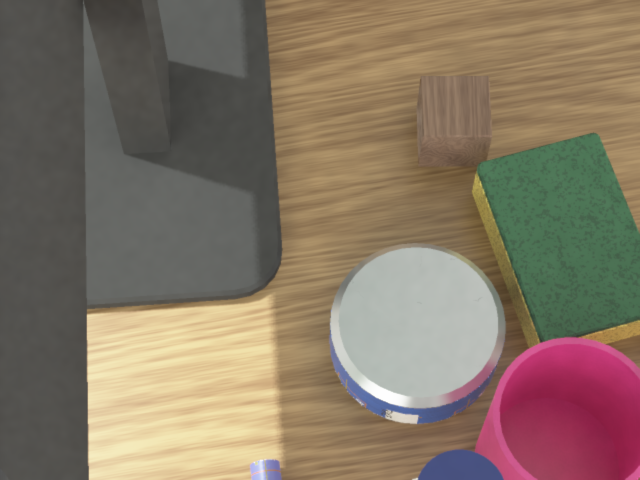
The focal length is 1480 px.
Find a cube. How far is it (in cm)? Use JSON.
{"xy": [453, 120], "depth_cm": 75.6}
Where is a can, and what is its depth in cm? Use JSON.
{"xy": [416, 333], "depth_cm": 71.0}
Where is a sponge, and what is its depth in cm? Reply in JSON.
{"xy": [563, 240], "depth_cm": 73.3}
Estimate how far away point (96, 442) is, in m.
0.725
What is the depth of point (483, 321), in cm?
71.3
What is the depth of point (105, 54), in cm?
68.2
